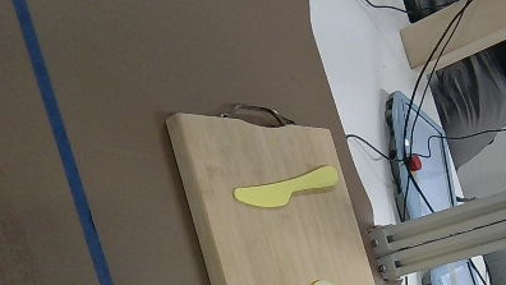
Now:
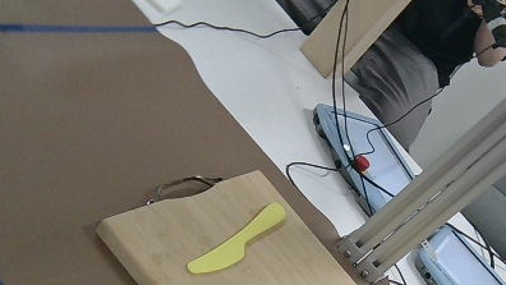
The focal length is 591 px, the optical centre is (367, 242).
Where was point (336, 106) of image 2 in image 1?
[413, 100]
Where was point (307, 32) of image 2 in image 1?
[412, 19]
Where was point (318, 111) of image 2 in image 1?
[394, 98]
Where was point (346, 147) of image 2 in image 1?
[407, 142]
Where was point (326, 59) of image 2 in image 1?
[421, 52]
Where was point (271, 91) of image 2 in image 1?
[360, 59]
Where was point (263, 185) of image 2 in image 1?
[327, 146]
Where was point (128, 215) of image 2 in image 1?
[201, 119]
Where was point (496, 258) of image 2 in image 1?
out of view
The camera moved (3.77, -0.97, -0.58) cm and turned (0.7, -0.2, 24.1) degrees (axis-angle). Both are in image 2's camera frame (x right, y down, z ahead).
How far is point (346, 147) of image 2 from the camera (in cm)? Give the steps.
Match in image 1: (407, 142)
Lens distortion: small
Without the rotation = (407, 142) rotated by (-0.7, 0.2, -24.1) degrees = (366, 141)
Disparity in x = 366 - 346 = 20 px
Pixels from centre = 366 - 367 = -1 px
Depth = (focal length × move right - pixels from centre × move ahead) / disparity = (591 × 3.77 - (-1) × (-0.58)) / 20 = (2228.07 - 0.58) / 20 = 2227.49 / 20 = 111.4 cm
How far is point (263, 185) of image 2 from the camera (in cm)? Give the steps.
Match in image 1: (327, 146)
Lens distortion: small
Without the rotation = (327, 146) rotated by (-0.7, 0.2, -24.1) degrees = (295, 177)
Disparity in x = 295 - 263 = 32 px
Pixels from centre = 295 - 367 = -72 px
Depth = (focal length × move right - pixels from centre × move ahead) / disparity = (591 × 3.77 - (-72) × (-0.58)) / 32 = (2228.07 - 41.76) / 32 = 2186.31 / 32 = 68.3 cm
